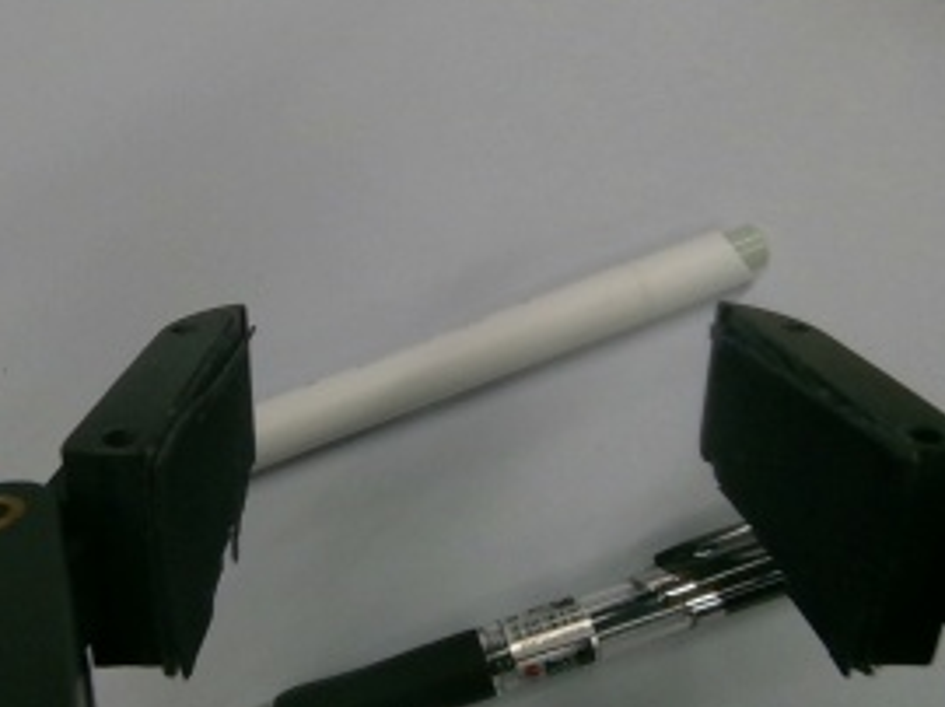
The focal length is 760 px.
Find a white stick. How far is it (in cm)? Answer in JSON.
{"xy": [498, 351], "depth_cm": 15.7}
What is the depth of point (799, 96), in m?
0.184
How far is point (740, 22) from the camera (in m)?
0.192
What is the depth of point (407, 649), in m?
0.146
